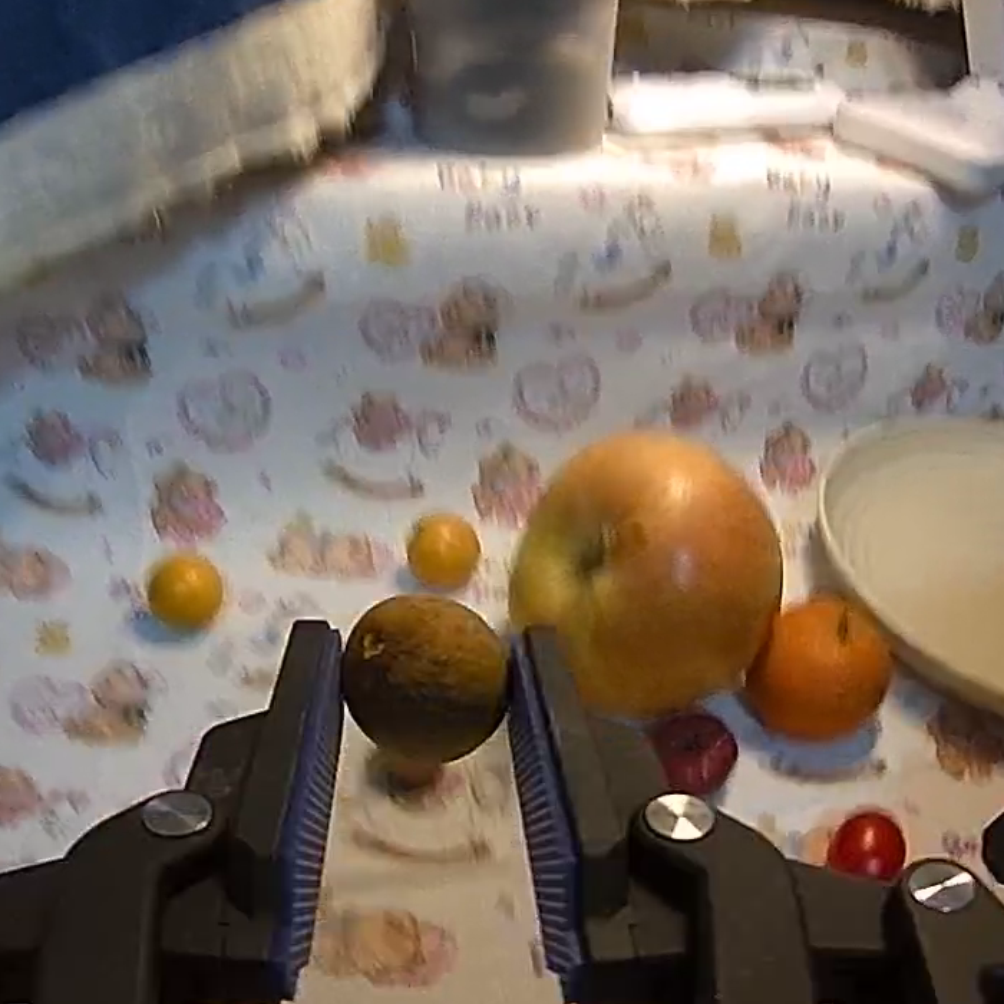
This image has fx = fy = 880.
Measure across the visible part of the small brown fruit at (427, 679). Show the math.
Actual size ~ 2.5 cm
Endpoints: (386, 600), (467, 756)
Size in pixels = sqrt((467 - 386)**2 + (756 - 600)**2) = 176 px
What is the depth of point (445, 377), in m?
0.344
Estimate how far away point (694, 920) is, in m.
0.063
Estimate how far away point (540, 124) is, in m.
0.317
